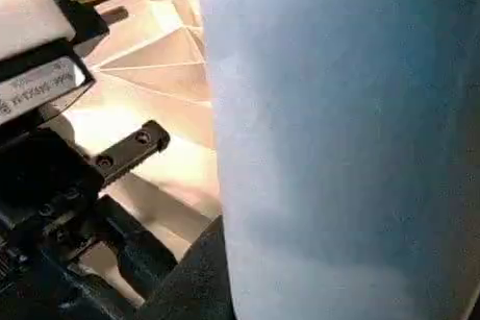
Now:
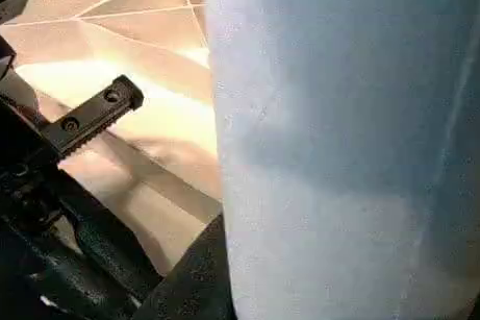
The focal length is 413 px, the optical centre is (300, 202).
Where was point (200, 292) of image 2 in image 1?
on the gripper
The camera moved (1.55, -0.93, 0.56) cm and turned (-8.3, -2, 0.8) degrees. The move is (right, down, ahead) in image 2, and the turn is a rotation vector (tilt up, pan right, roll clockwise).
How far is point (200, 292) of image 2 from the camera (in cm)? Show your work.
Same point in image 1: it moves with the camera, so can't triangulate
Estimated depth ≈ 7.0 cm
